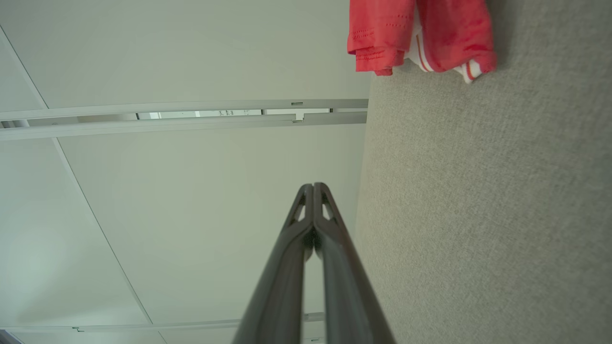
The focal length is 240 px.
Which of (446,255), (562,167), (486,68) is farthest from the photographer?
(446,255)

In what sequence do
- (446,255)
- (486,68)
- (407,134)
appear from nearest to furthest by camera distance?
(486,68), (446,255), (407,134)

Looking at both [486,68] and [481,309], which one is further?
[481,309]

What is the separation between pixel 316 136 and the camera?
30.64 inches

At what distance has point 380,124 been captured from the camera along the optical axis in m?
0.345

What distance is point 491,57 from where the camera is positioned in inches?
5.28

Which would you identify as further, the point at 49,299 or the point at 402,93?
the point at 49,299

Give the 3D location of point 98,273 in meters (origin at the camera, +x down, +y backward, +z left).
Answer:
(0.434, -0.954, 0.868)

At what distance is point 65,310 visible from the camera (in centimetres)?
104.2

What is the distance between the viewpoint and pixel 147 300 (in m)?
1.045

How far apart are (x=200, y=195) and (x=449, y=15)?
2.795 ft

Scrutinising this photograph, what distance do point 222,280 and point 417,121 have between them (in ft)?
3.502

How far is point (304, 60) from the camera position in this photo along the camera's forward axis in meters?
0.675

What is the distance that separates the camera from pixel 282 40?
64.7cm

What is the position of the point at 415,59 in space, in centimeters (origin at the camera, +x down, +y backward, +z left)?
(-9.1, -19.0, -9.1)

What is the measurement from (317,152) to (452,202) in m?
0.623

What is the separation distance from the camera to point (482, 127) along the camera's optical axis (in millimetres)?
157

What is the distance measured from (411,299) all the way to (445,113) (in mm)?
203

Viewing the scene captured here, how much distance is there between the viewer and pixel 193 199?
0.840 metres

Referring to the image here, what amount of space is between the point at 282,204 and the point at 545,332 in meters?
0.788

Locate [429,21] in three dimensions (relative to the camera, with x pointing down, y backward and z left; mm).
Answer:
(-100, -155, -84)

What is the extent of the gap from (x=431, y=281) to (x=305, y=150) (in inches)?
24.09

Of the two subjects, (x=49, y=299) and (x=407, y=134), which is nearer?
(x=407, y=134)
